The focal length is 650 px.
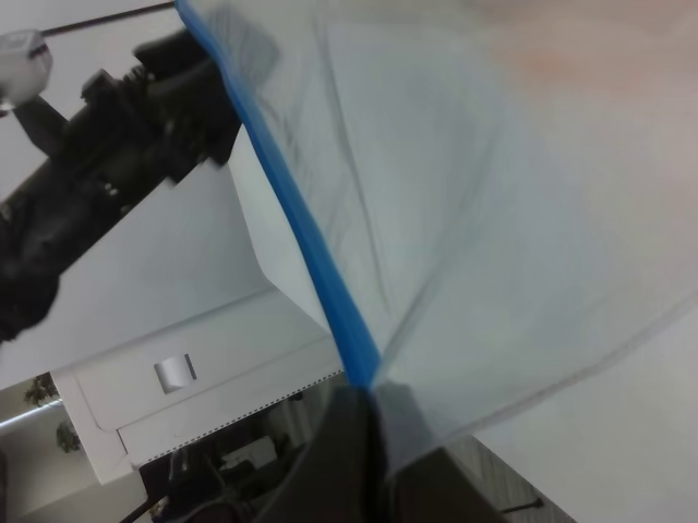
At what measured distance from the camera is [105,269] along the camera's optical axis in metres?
0.795

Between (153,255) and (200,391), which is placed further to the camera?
(200,391)

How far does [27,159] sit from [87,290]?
17.1cm

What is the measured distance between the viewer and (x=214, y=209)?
81.1cm

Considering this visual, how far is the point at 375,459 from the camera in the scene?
9.9cm

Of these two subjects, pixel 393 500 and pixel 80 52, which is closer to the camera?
pixel 393 500

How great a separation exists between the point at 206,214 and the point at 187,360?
53.3 cm

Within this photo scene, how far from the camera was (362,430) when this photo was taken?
9.8 centimetres

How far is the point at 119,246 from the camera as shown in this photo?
78.8 cm

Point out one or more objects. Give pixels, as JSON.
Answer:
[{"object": "strip", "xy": [310, 245]}]

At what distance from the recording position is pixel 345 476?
8.6cm

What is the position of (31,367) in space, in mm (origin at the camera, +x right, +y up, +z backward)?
(-393, -127, -827)

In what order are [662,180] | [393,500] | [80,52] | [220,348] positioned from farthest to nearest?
1. [220,348]
2. [80,52]
3. [662,180]
4. [393,500]

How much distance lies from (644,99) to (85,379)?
118.7cm

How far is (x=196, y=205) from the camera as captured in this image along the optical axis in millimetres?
800

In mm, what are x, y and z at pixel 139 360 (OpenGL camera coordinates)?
(-387, -175, -1232)

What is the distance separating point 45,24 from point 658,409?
65.5 centimetres

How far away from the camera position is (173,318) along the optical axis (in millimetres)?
867
